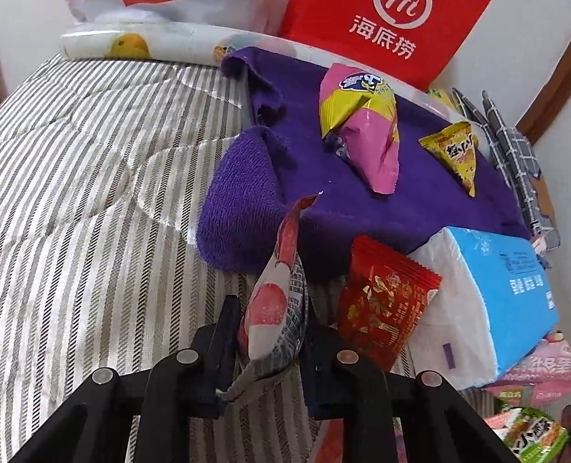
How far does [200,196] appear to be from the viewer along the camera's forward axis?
0.16m

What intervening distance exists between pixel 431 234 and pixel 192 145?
6.54 inches

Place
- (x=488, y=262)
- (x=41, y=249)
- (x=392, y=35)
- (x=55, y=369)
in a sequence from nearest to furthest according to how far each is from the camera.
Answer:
(x=55, y=369) → (x=41, y=249) → (x=488, y=262) → (x=392, y=35)

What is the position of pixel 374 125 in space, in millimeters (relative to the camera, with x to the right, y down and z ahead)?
(63, -75, 179)

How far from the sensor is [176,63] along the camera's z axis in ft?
0.79

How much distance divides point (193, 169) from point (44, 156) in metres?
0.11

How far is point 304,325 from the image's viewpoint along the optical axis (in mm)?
89

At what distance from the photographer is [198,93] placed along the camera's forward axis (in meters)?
0.22

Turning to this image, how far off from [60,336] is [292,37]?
37.0 centimetres

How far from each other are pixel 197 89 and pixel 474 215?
1.044 feet

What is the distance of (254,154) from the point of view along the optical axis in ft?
0.43

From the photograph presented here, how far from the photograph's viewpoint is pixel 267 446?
95mm

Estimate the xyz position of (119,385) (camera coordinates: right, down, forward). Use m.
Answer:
(-0.046, 0.044, 0.060)

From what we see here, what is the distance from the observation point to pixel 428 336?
0.442 ft

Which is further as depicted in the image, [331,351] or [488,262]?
[488,262]

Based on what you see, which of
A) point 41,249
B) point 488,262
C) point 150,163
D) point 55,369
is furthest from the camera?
point 150,163

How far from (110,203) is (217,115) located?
11.7 centimetres

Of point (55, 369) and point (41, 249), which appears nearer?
point (55, 369)

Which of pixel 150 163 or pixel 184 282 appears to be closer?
pixel 184 282

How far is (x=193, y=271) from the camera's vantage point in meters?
0.13

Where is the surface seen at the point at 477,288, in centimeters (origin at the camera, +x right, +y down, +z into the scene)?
(9.6, 2.8, 11.2)

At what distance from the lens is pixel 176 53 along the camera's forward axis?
8.71 inches

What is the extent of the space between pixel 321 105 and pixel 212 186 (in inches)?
4.73
